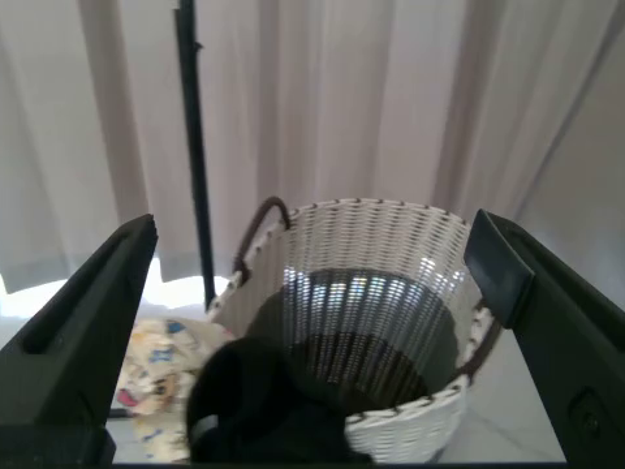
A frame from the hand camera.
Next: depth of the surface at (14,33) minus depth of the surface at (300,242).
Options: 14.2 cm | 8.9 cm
14.2 cm
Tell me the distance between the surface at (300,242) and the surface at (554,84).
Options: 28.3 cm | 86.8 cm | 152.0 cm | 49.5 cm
86.8 cm
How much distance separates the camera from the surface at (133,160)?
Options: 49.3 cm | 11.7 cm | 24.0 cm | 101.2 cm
101.2 cm
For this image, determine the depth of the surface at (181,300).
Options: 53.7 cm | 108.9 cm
108.9 cm
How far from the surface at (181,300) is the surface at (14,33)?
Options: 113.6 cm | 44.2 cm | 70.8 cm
70.8 cm
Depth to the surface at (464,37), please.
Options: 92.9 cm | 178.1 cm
92.9 cm
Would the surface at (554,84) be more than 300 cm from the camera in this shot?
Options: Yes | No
No
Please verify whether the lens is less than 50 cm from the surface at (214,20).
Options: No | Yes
No
